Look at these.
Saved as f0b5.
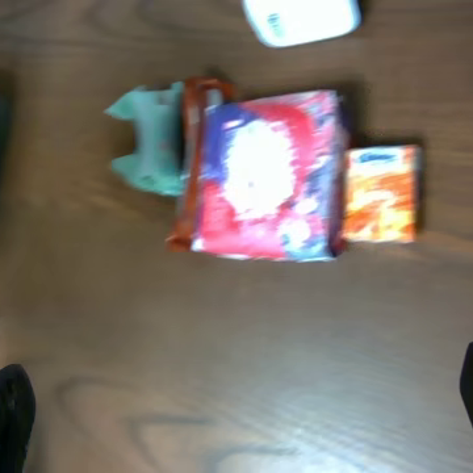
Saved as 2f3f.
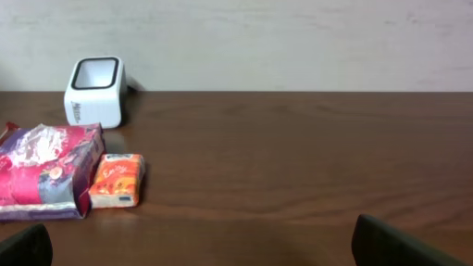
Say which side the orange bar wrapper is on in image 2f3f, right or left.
left
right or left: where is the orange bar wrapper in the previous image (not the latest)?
right
